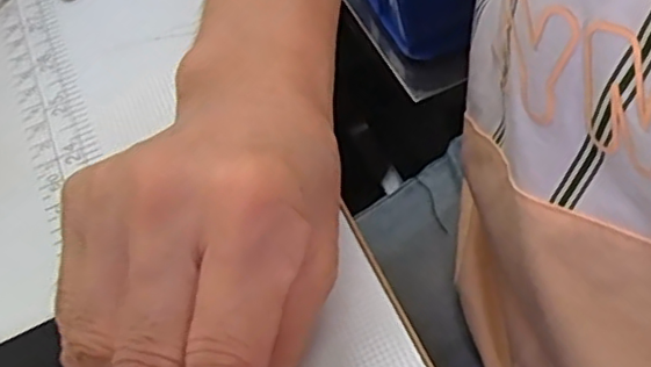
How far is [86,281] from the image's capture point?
17.7 cm

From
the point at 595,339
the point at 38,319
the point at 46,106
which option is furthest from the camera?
the point at 46,106

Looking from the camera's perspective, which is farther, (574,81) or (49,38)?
(49,38)

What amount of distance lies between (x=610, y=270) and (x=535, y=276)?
32mm

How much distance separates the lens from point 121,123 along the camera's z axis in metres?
0.27

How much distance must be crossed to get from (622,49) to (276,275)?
112 mm

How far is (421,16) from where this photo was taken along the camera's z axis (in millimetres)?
584

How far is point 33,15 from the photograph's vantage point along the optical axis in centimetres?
31.0

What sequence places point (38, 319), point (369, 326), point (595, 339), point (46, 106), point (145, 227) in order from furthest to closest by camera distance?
point (46, 106)
point (595, 339)
point (38, 319)
point (369, 326)
point (145, 227)

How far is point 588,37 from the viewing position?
7.59 inches

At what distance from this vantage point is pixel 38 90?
28.4 cm

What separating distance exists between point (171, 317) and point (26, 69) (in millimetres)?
169

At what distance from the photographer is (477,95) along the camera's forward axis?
29.6 centimetres

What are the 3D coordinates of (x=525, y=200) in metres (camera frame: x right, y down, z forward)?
(0.073, 0.006, 0.248)

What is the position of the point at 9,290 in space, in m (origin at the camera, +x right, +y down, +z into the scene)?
(-0.098, 0.034, 0.234)

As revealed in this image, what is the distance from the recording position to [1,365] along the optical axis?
0.22 meters

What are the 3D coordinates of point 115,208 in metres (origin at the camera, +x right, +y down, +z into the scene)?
(-0.048, 0.006, 0.171)

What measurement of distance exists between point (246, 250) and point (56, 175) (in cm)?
12.8

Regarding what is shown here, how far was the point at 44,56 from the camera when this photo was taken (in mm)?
294

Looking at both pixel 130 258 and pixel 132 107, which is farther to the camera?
pixel 132 107

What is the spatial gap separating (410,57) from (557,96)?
38.0 centimetres

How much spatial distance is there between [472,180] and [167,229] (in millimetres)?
177

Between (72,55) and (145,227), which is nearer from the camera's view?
(145,227)
